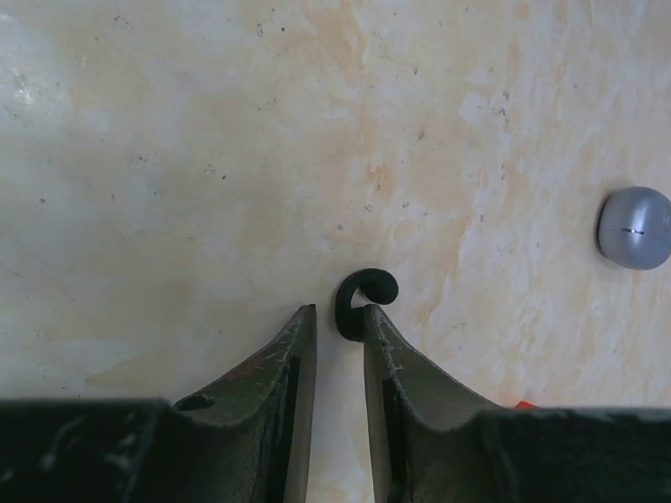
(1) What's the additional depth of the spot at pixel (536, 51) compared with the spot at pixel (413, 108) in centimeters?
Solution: 3.5
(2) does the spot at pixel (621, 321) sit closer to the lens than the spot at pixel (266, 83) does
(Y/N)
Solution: N
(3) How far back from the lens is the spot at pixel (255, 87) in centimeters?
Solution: 12.9
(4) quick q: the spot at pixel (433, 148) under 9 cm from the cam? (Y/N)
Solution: N
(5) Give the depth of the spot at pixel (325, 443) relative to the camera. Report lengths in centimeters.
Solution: 16.9
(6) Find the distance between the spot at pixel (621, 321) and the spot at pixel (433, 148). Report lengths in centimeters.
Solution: 22.9
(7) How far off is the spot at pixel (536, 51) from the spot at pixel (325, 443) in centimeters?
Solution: 18.9
